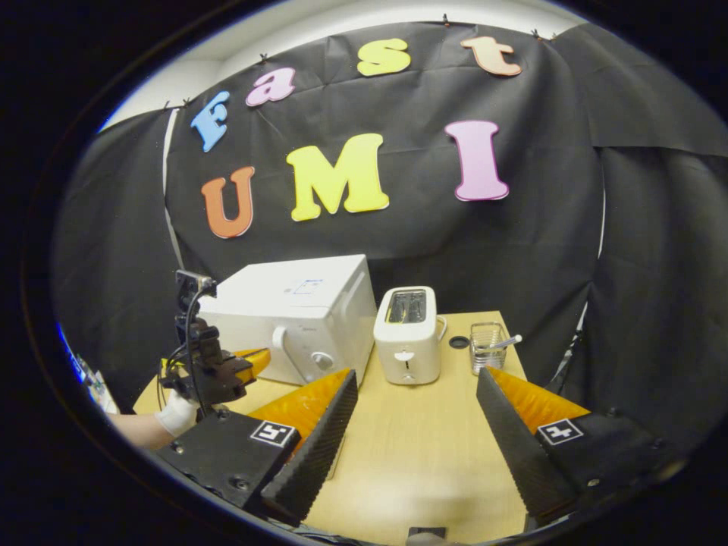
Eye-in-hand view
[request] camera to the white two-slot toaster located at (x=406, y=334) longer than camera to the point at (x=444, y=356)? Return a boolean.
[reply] false
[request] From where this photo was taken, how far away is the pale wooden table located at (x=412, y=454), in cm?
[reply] about 30.0 cm
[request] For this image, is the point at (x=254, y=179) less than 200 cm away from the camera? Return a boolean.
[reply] true
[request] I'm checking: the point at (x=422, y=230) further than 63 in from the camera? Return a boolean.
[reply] false
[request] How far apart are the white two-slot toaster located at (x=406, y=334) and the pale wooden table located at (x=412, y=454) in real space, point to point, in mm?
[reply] about 261 mm
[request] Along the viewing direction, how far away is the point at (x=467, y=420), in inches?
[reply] about 13.5 in
